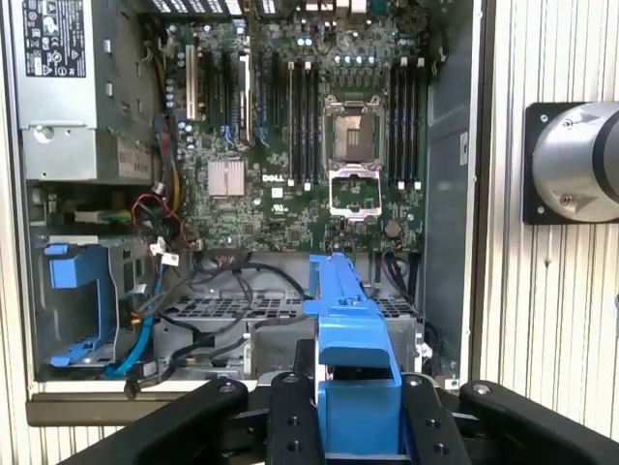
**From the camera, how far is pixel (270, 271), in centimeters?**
50

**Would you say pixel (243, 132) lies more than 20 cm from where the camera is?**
yes

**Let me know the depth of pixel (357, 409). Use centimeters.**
9

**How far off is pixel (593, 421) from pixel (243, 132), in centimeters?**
62

